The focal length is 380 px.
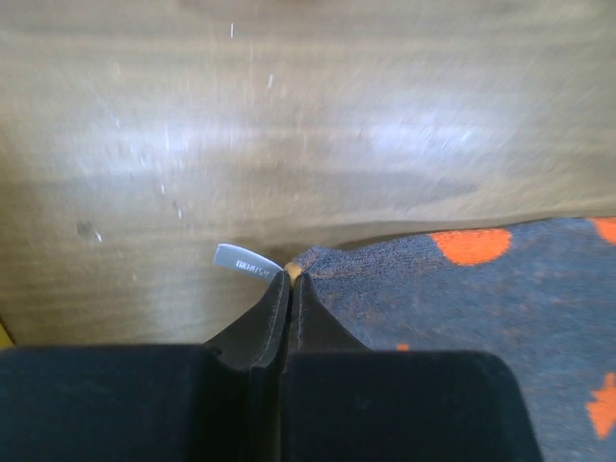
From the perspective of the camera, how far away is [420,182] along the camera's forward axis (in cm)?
17.6

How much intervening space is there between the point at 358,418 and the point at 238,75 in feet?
0.513

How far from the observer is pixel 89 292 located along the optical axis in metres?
0.166

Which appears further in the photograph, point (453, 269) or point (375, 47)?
point (453, 269)

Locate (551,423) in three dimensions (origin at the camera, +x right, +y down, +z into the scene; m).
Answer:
(0.130, 0.101, 0.201)

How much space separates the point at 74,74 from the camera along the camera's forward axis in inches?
5.93

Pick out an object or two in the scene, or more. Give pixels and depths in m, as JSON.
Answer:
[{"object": "white label", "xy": [245, 260], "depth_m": 0.172}]

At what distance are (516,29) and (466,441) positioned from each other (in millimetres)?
196

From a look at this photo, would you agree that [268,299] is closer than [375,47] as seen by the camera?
Yes

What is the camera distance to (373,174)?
0.173 m

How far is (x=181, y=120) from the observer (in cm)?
15.9

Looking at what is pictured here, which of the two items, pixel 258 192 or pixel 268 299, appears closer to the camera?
pixel 268 299

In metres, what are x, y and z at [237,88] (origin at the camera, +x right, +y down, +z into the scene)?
(-0.031, -0.063, 0.159)

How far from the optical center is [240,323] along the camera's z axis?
94mm

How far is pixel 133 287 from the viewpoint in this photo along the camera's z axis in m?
0.168

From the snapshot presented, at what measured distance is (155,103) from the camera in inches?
6.15

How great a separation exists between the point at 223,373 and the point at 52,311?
163 mm

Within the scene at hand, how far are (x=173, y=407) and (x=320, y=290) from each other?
145mm
